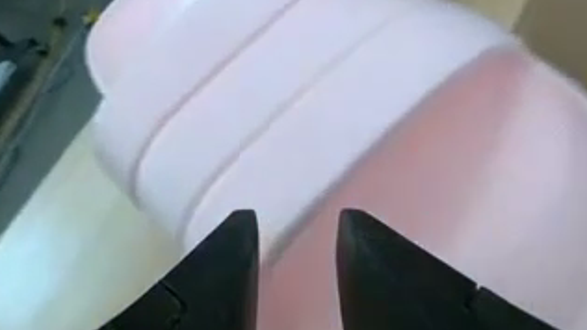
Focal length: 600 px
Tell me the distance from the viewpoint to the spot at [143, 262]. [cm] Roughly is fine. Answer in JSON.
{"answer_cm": 22}

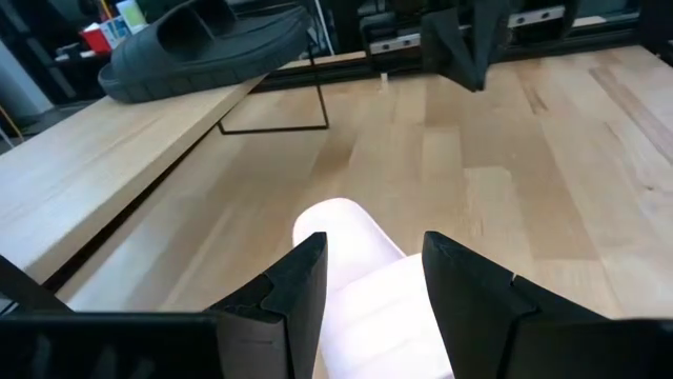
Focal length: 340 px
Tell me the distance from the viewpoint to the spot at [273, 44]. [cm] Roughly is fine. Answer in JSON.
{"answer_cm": 31}

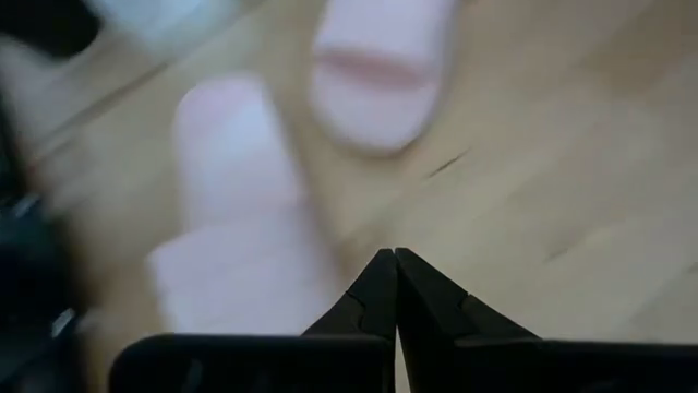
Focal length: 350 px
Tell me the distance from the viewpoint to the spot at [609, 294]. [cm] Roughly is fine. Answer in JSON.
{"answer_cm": 20}

